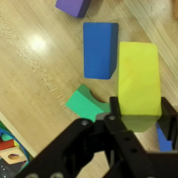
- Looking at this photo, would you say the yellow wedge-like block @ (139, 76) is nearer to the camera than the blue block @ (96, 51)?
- yes
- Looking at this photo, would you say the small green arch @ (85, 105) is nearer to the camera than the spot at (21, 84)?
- yes
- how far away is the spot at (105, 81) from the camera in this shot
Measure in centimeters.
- approximately 33 centimeters
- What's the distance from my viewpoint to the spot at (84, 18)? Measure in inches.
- approximately 12 inches
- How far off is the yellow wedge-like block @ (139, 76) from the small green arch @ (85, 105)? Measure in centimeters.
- approximately 17 centimeters
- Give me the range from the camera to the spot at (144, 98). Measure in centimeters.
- approximately 15 centimeters
